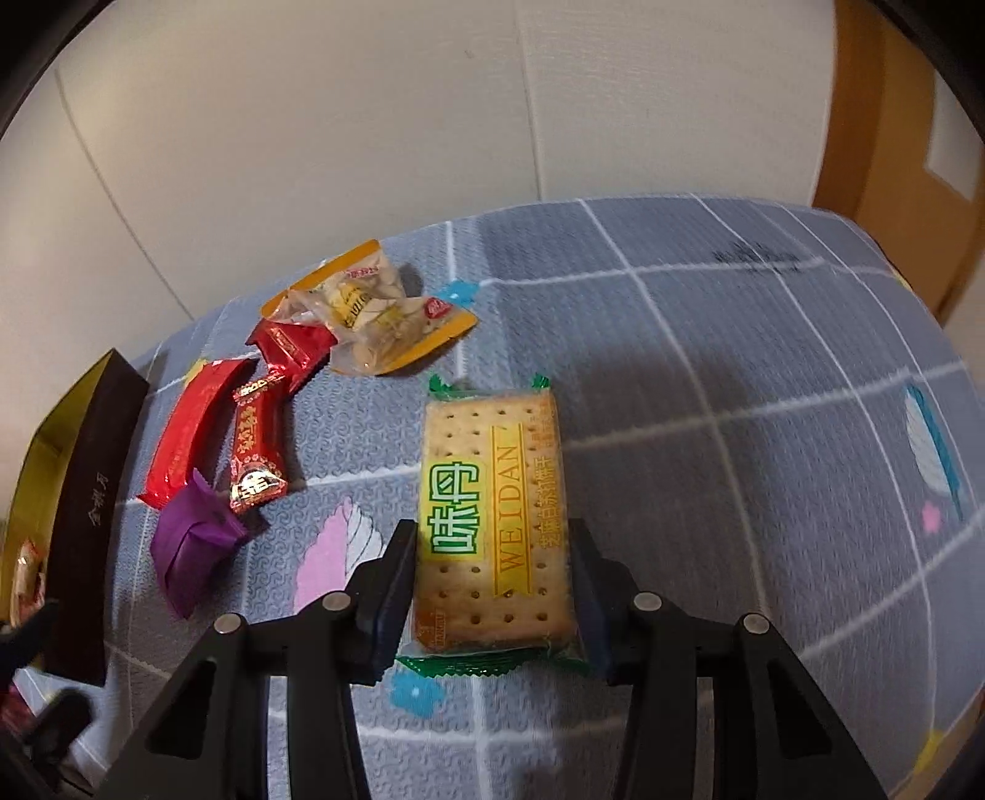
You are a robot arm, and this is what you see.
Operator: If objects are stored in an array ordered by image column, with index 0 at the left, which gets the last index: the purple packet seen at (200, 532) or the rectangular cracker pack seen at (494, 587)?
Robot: the rectangular cracker pack
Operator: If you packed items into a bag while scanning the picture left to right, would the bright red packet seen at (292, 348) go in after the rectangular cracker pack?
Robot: no
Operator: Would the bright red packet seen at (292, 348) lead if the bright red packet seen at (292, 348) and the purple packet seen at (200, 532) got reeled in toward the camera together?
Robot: no
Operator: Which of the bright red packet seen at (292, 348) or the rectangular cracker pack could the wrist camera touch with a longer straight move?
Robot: the bright red packet
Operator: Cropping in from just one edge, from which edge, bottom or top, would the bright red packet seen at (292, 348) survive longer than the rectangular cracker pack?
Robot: bottom
